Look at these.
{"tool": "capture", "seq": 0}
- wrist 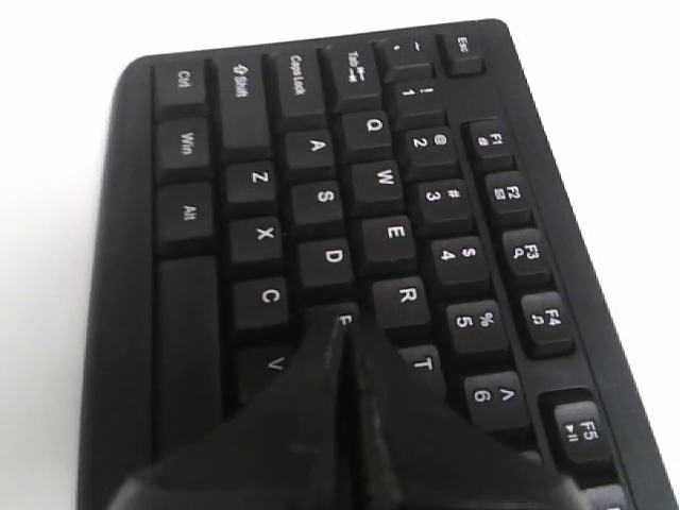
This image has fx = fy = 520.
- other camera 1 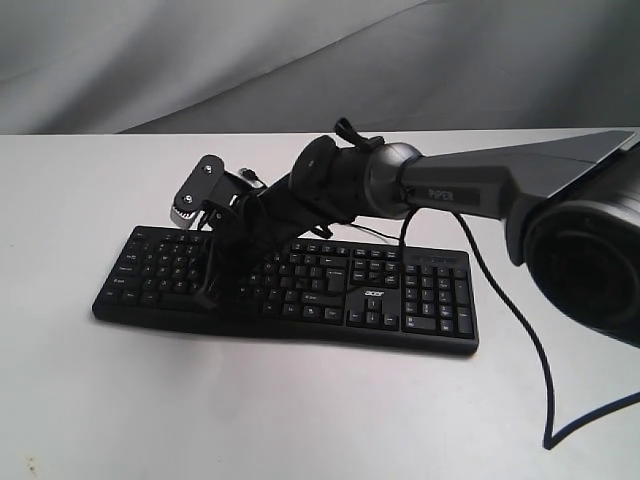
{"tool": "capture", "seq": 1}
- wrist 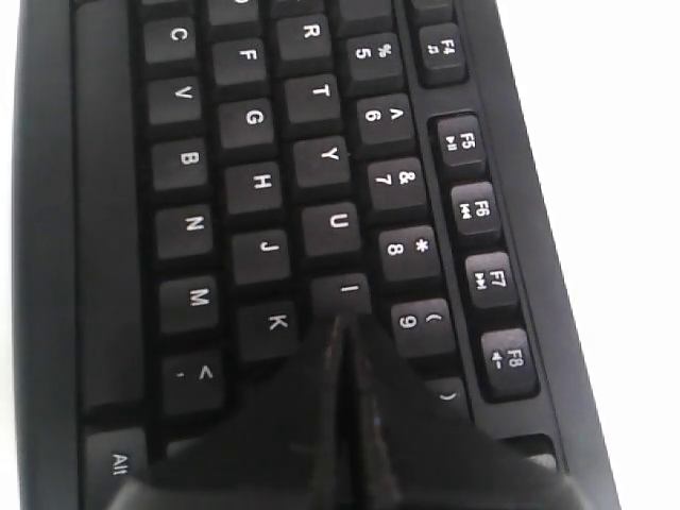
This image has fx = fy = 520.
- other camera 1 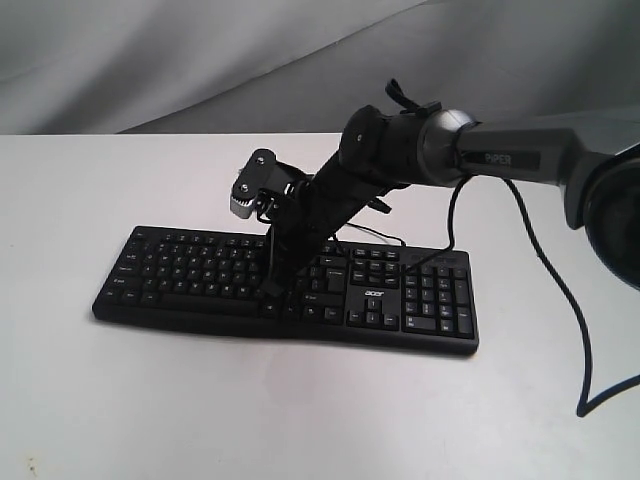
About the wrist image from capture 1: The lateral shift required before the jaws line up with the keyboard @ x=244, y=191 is 2.6 cm left.
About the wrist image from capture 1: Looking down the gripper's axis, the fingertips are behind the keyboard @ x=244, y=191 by 3.2 cm.
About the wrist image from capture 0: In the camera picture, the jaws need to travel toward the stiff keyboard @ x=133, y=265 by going up.
